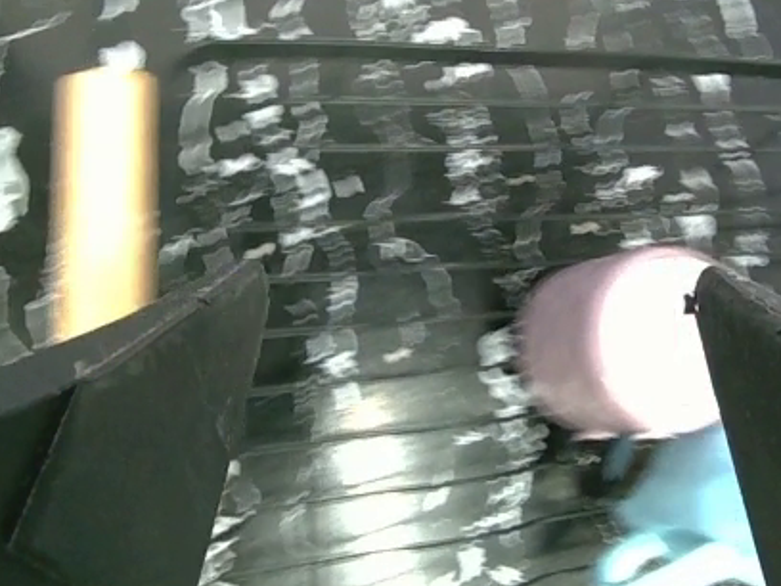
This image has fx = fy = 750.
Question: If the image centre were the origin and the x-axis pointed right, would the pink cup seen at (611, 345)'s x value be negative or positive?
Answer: Positive

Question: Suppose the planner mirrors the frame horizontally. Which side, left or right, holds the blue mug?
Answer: Left

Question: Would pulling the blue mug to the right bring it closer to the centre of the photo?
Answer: No

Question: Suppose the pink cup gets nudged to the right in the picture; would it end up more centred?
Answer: No

